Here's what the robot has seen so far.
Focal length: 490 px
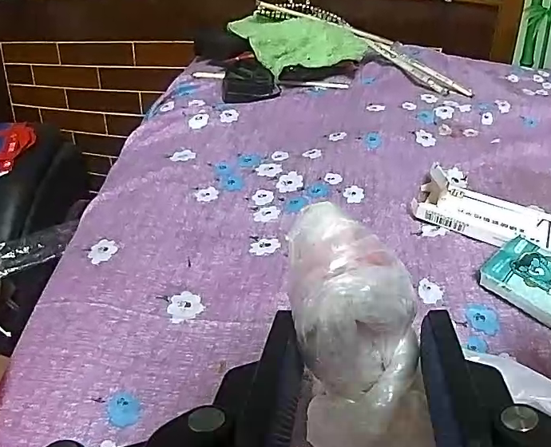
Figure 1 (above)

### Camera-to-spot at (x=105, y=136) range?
40.8 inches

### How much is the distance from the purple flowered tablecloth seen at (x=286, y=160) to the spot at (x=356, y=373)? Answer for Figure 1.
14.2 inches

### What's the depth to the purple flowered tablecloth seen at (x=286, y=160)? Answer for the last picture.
17.7 inches

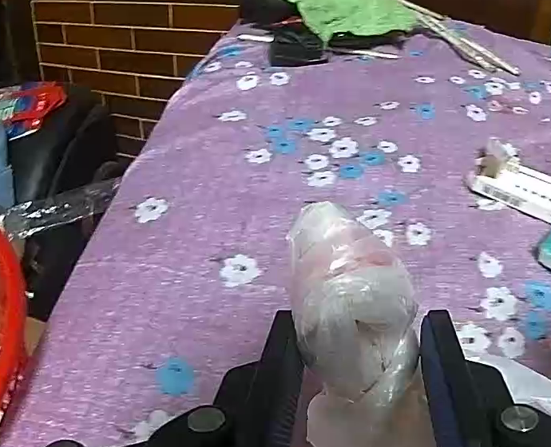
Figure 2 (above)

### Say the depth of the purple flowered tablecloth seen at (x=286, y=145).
15.9 inches

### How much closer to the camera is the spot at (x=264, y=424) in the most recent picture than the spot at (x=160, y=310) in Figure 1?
8.6 inches

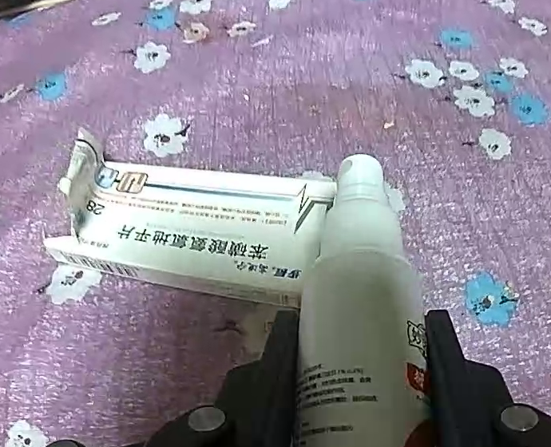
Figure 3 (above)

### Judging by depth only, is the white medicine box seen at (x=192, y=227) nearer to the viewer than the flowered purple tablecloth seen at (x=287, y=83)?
yes

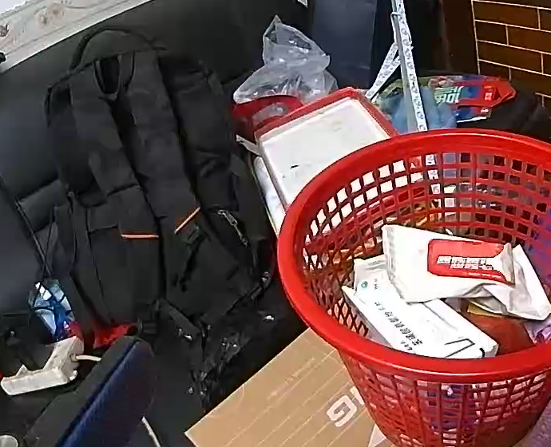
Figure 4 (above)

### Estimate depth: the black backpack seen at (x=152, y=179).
29.5 inches

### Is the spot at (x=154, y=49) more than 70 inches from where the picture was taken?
no

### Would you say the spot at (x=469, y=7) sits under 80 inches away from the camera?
yes

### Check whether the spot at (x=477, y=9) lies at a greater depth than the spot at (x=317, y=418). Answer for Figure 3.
yes

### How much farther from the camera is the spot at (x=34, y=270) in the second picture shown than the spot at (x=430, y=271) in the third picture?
21.9 inches

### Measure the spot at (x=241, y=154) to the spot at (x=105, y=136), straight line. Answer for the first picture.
27.1 inches

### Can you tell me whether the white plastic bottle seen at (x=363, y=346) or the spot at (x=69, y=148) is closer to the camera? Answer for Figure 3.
the white plastic bottle seen at (x=363, y=346)

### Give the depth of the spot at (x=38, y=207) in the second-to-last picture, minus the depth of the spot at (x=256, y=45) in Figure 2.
-13.6 inches

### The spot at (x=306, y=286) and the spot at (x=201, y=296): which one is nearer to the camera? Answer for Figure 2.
the spot at (x=306, y=286)

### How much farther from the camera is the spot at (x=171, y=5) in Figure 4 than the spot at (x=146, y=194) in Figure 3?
35.6 inches

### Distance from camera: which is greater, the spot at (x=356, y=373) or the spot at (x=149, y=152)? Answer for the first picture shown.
the spot at (x=149, y=152)

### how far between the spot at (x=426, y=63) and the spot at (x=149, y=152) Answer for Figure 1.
17.1 inches

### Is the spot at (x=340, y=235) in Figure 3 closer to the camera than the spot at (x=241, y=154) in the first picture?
yes

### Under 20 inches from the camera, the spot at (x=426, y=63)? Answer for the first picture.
no

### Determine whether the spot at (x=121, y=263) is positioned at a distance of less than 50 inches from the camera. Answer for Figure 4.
yes

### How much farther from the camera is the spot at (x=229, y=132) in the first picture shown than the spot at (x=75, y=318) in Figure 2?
8.5 inches

